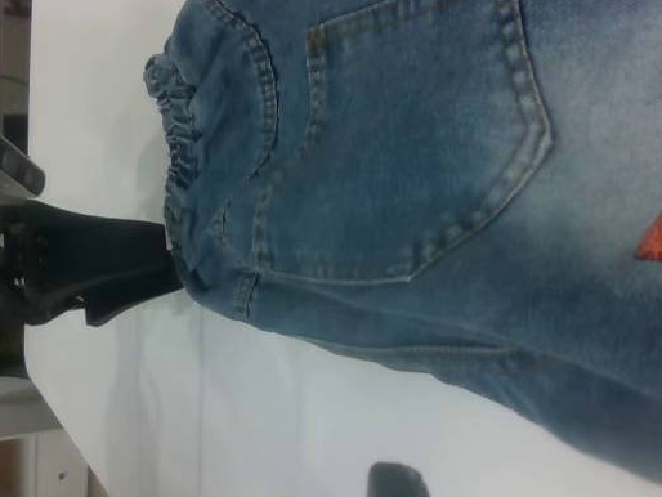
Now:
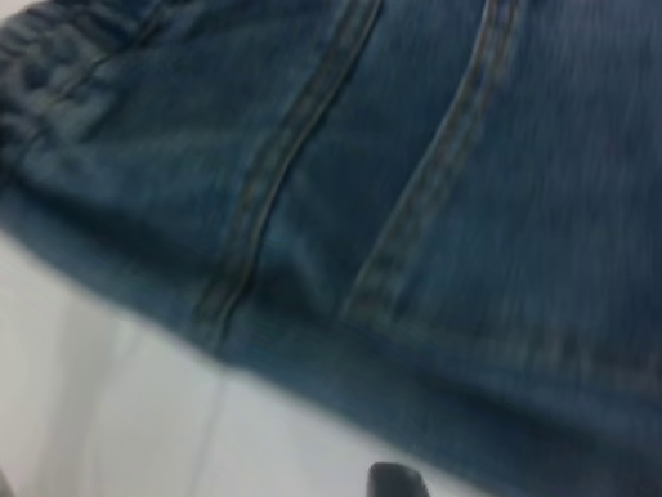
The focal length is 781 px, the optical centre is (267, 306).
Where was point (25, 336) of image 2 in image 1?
[98, 372]
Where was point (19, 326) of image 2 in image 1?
[94, 366]
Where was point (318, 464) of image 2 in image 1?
[266, 405]
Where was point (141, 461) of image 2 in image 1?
[176, 440]
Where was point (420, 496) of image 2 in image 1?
on the gripper
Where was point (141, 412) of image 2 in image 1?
[171, 405]
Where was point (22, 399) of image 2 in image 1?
[104, 421]
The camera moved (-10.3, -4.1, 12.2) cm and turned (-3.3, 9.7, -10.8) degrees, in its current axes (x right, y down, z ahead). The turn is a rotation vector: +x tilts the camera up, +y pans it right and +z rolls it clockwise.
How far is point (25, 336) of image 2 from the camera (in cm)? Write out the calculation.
In image 1: (98, 372)
Lens distortion: small
Corrected for the turn = (98, 372) rotated by (3.3, -9.7, 10.8) degrees = (-52, 282)
Shift in x = -52 − 25 = -77 px
Pixels from centre = -52 − 267 = -319 px
Depth = (focal length × move right − pixels from centre × move ahead) ÷ shift = (781 × (-10.3) − (-319) × 12.2) ÷ (-77) = (-8044.3 − (-3891.8)) ÷ (-77) = -4152.5 ÷ (-77) = 53.9 cm
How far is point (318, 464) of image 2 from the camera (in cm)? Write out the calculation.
In image 1: (266, 405)
Lens distortion: small
Corrected for the turn = (266, 405) rotated by (3.3, -9.7, 10.8) degrees = (119, 346)
Shift in x = 119 − 318 = -199 px
Pixels from centre = 119 − 267 = -148 px
Depth = (focal length × move right − pixels from centre × move ahead) ÷ shift = (781 × (-10.3) − (-148) × 12.2) ÷ (-199) = (-8044.3 − (-1805.6)) ÷ (-199) = -6238.7 ÷ (-199) = 31.4 cm
